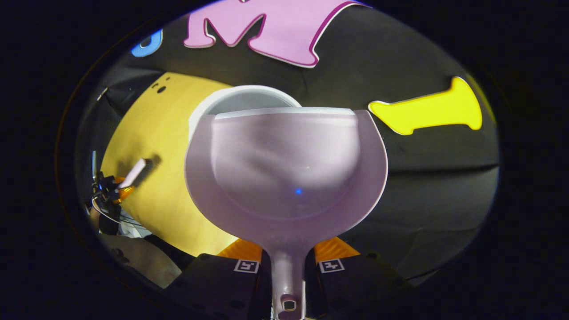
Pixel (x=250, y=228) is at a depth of 11.4 centimetres.
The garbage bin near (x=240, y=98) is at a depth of 26.8 centimetres.
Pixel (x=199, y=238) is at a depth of 36.1 centimetres.
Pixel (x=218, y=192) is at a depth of 13.5 centimetres.
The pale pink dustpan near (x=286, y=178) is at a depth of 15.0 centimetres.
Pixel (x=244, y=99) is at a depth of 27.6 centimetres.
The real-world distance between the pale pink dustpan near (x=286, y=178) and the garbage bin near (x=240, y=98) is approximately 23.6 centimetres.
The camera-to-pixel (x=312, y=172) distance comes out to 15.0 centimetres.
